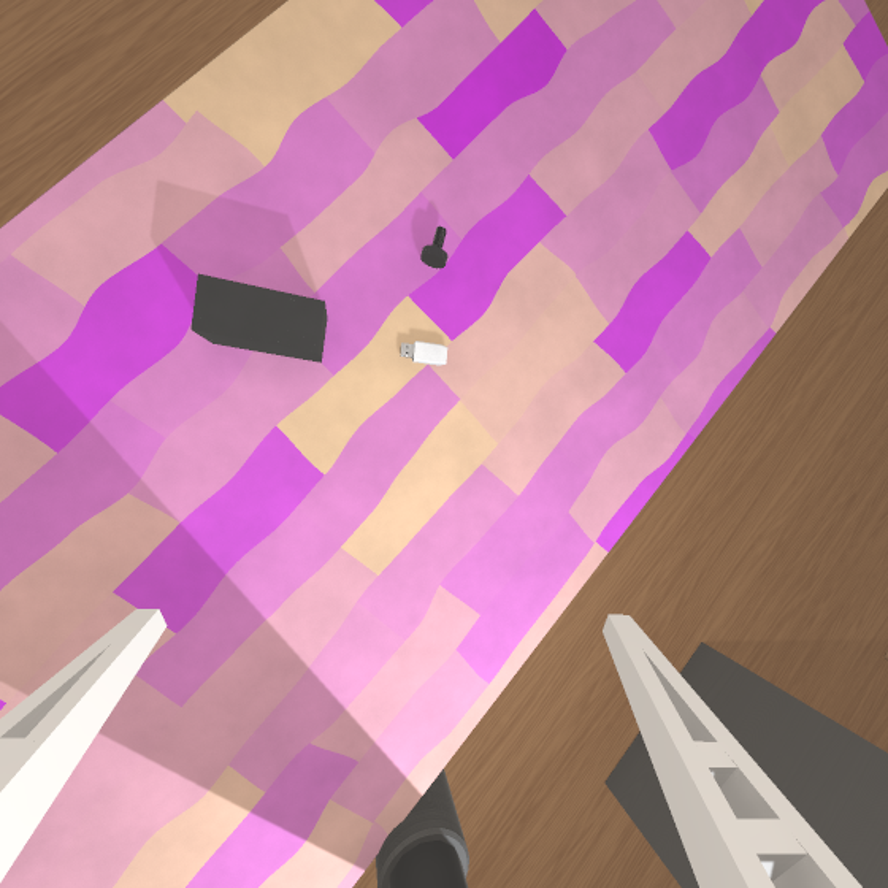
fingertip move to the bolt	right: 0.8 cm / up: 7.2 cm / forward: 31.6 cm
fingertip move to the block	left: 12.1 cm / up: 2.8 cm / forward: 23.3 cm
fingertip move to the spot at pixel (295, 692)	left: 12.0 cm / down: 28.2 cm / forward: 14.0 cm
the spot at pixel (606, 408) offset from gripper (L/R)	right: 19.4 cm
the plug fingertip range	29.1 cm
